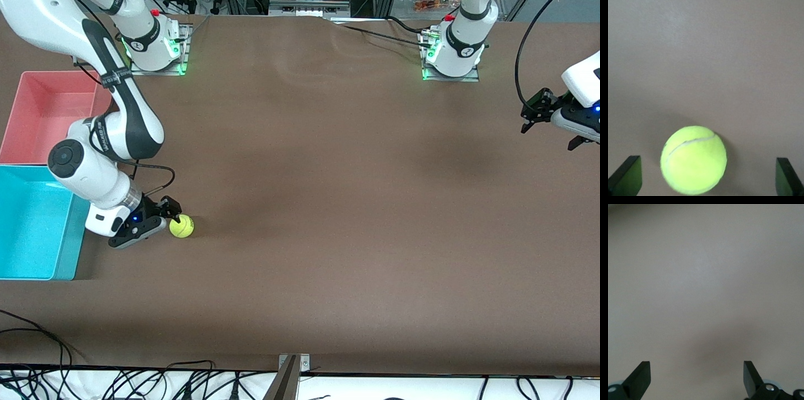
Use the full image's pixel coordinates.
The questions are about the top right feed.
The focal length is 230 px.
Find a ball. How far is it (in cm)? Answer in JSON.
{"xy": [693, 160], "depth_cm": 21.2}
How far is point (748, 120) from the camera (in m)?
0.273
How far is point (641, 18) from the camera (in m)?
0.288
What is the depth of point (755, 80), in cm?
27.5
